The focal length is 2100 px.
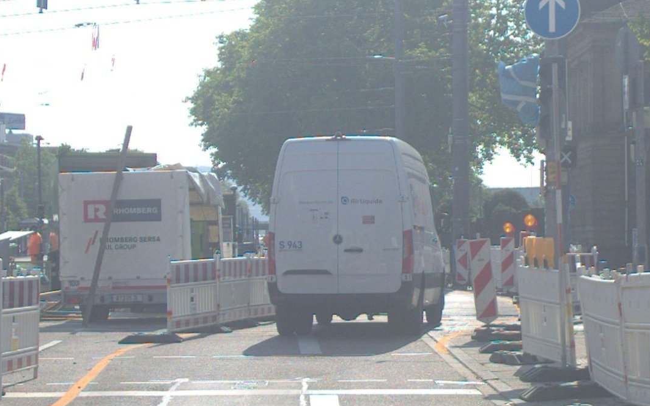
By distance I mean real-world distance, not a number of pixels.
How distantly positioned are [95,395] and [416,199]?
9.41m

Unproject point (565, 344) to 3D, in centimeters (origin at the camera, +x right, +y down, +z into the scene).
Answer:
(243, 143, 2119)

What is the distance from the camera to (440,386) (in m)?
19.1

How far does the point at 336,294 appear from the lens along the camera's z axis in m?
27.0

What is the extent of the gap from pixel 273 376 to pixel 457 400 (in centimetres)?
311

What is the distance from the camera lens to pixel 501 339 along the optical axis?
25.8 m

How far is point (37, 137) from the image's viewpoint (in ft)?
50.7

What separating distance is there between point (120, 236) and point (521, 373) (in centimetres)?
1364

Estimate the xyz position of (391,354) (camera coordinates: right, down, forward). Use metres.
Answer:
(0.75, 1.70, 23.62)

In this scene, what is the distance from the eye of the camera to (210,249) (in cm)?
3323

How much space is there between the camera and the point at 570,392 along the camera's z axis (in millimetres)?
17711

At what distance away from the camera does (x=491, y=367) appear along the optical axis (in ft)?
70.9

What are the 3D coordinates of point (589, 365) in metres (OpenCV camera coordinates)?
(2.52, 1.54, 19.88)

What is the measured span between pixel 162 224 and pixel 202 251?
0.78 meters

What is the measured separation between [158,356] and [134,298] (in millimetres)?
10030

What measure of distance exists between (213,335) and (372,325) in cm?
285

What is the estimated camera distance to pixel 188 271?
3321 centimetres

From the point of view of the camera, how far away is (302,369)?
69.9 ft
